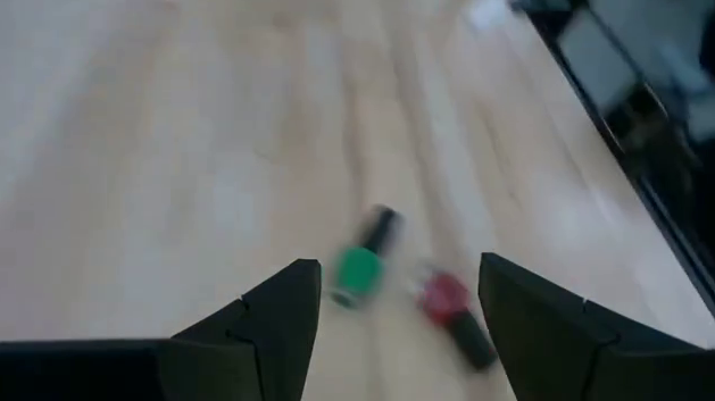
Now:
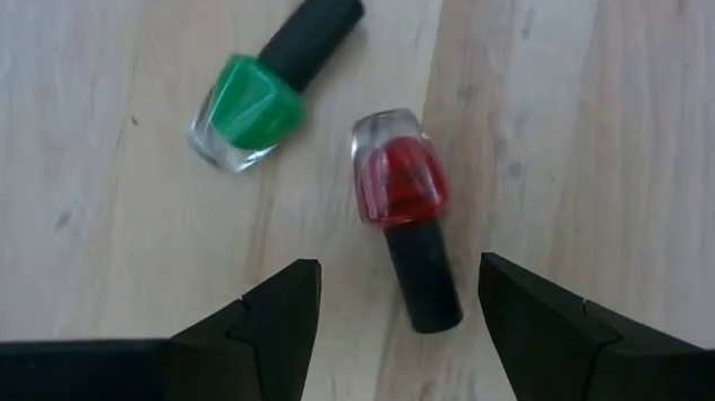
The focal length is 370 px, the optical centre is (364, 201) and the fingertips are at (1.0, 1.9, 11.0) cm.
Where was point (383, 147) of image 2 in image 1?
[434, 275]
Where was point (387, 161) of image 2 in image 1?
[438, 282]
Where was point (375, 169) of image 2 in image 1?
[436, 289]
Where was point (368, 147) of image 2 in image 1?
[425, 276]
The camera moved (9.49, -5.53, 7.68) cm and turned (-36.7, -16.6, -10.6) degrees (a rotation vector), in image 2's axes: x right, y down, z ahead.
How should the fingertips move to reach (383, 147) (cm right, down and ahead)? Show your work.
In image 1: (434, 275)
Lens distortion: small
Corrected for the turn = (434, 275) rotated by (36.7, 16.6, 10.6) degrees = (576, 46)
Shift in x = 576 - 383 = 193 px
Pixels from centre = 576 - 364 = 212 px
Depth = (focal length * move right - pixels from centre * move ahead) / shift = (370 * 9.49 - 212 * 7.68) / 193 = (3511.3 - 1628.16) / 193 = 1883.14 / 193 = 9.8 cm
Right of the camera = (x - centre x) * depth / focal length = (383 - 364) * 9.8 / 370 = 0.5 cm
Down from the camera = (y - centre y) * depth / focal length = (147 - 201) * 9.8 / 370 = -1.4 cm
Offset = (right, down, depth) - fingertips = (0.5, -1.4, 9.8) - (1.0, 1.9, 11.0) = (-0.5, -3.3, -1.2) cm
Would the fingertips close on that exact spot? no
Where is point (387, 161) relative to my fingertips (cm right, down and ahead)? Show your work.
In image 1: (438, 282)
Lens distortion: small
Corrected for the turn = (438, 282) rotated by (36.7, 16.6, 10.6) degrees = (577, 56)
Shift in x = 577 - 387 = 190 px
Pixels from centre = 577 - 364 = 213 px
Depth = (focal length * move right - pixels from centre * move ahead) / shift = (370 * 9.49 - 213 * 7.68) / 190 = (3511.3 - 1635.84) / 190 = 1875.46 / 190 = 9.9 cm
Right of the camera = (x - centre x) * depth / focal length = (387 - 364) * 9.9 / 370 = 0.6 cm
Down from the camera = (y - centre y) * depth / focal length = (161 - 201) * 9.9 / 370 = -1.1 cm
Offset = (right, down, depth) - fingertips = (0.6, -1.1, 9.9) - (1.0, 1.9, 11.0) = (-0.4, -3.0, -1.1) cm
Would the fingertips close on that exact spot? no
